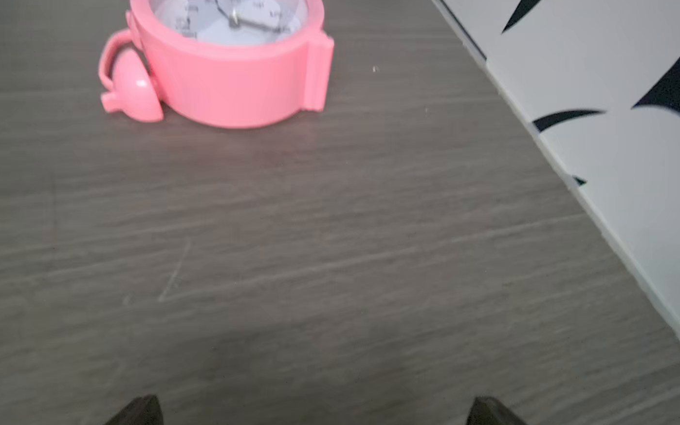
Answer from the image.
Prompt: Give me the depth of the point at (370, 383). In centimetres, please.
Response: 13.0

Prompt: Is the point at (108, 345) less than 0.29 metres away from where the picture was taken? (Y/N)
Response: Y

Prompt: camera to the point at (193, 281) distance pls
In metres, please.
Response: 0.137

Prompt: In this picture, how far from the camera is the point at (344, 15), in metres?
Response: 0.300

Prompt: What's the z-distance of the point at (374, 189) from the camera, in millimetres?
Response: 187

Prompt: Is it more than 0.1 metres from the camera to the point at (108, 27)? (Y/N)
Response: Y

